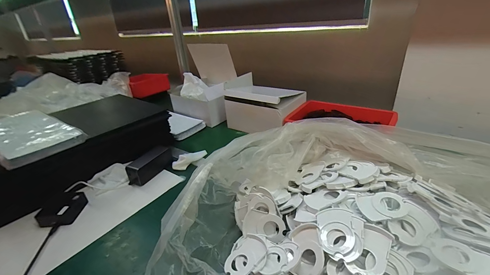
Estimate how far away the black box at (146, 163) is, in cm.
69.2
